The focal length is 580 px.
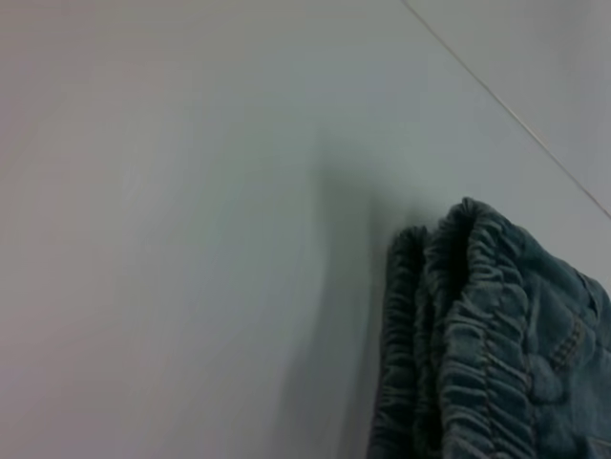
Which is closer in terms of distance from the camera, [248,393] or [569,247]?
[248,393]

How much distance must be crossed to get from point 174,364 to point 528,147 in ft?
1.078

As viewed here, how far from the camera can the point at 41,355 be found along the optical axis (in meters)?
0.142

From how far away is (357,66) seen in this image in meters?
0.291

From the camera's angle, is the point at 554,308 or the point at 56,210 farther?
the point at 554,308

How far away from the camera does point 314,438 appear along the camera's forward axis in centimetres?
18.9

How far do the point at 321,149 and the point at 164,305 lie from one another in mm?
107

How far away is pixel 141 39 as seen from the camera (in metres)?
0.200

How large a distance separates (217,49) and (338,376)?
0.130m

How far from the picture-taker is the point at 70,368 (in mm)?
145

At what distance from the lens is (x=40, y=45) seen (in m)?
0.172

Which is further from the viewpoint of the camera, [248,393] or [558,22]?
[558,22]

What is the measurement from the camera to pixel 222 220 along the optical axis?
7.70 inches

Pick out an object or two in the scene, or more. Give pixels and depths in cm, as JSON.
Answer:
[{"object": "doubled waist", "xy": [477, 316], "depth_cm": 21.0}]

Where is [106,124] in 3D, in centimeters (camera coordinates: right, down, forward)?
(-5.8, -3.3, 17.8)

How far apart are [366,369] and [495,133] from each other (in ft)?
0.732

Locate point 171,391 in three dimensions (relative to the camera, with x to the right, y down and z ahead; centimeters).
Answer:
(-3.5, 4.4, 16.1)

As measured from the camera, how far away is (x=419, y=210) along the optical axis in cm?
28.2
